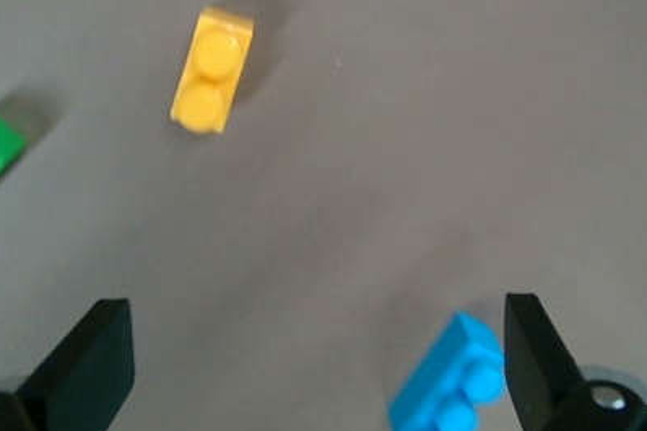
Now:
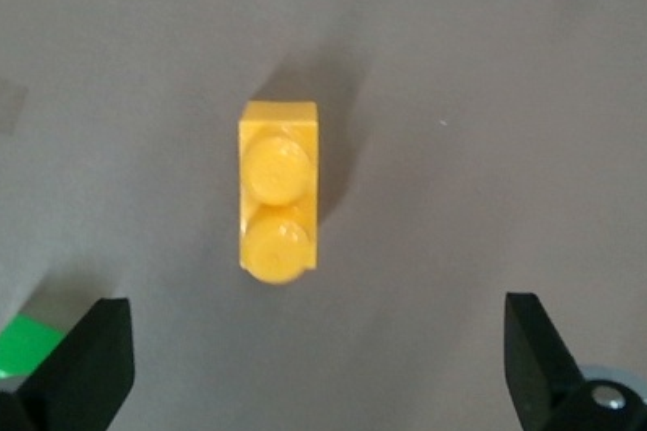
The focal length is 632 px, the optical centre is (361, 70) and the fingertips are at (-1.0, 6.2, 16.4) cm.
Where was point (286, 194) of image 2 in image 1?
[219, 72]
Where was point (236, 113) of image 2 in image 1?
[195, 11]
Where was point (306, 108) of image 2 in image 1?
[247, 22]
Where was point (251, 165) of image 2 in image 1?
[200, 45]
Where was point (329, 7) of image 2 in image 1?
out of view
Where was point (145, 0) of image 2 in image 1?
out of view
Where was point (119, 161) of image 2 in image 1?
[100, 19]
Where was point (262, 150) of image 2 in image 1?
[211, 38]
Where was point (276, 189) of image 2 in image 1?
[213, 67]
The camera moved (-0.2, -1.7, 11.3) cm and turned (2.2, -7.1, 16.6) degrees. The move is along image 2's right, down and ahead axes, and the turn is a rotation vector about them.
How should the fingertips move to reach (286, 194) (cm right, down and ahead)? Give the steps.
Same point in image 1: (219, 72)
Lens distortion: small
Without the rotation = (219, 72) rotated by (-2.2, 7.1, -16.6) degrees = (308, 124)
Disparity in y = 124 - 194 = -70 px
Pixels from centre = 124 - 70 = 54 px
Depth = (focal length * move down - pixels from centre * move ahead) / disparity = (632 * (-1.7) - 54 * 11.3) / (-70) = (-1074.4 - 610.2) / (-70) = -1684.6 / (-70) = 24.1 cm
Right of the camera = (x - centre x) * depth / focal length = (286 - 361) * 24.1 / 632 = -2.9 cm
Down from the camera = (y - centre y) * depth / focal length = (194 - 70) * 24.1 / 632 = 4.7 cm
Offset = (right, down, depth) - fingertips = (-2.9, 4.7, 24.1) - (-1.0, 6.2, 16.4) = (-1.9, -1.5, 7.7) cm
Would the fingertips close on that exact spot? no
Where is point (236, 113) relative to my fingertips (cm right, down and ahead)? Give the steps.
Same point in image 1: (195, 11)
Lens distortion: small
Without the rotation = (195, 11) rotated by (-2.2, 7.1, -16.6) degrees = (270, 74)
Disparity in y = 74 - 113 = -39 px
Pixels from centre = 74 - 70 = 4 px
Depth = (focal length * move down - pixels from centre * move ahead) / disparity = (632 * (-1.7) - 4 * 11.3) / (-39) = (-1074.4 - 45.2) / (-39) = -1119.6 / (-39) = 28.7 cm
Right of the camera = (x - centre x) * depth / focal length = (236 - 361) * 28.7 / 632 = -5.7 cm
Down from the camera = (y - centre y) * depth / focal length = (113 - 70) * 28.7 / 632 = 2.0 cm
Offset = (right, down, depth) - fingertips = (-5.7, 2.0, 28.7) - (-1.0, 6.2, 16.4) = (-4.7, -4.2, 12.3) cm
Would the fingertips close on that exact spot? no
